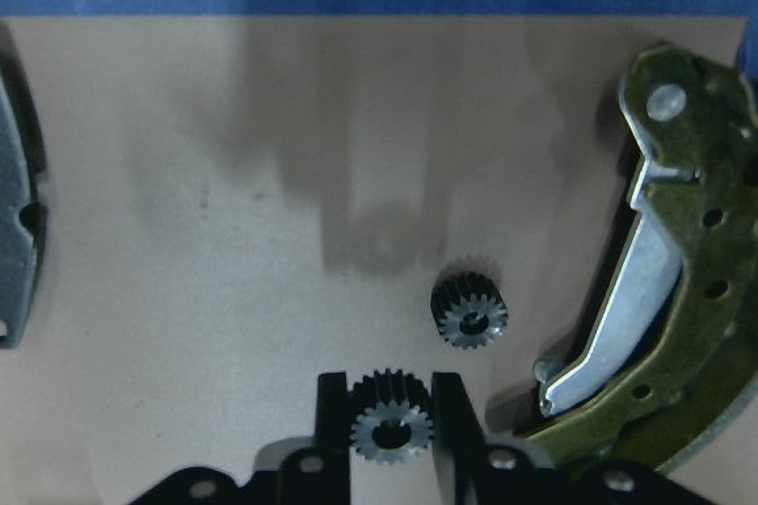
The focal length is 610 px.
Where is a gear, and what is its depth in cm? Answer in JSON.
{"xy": [467, 307], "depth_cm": 17.8}
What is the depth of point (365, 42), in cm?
15.0
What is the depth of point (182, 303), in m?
0.183
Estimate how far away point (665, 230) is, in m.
0.166
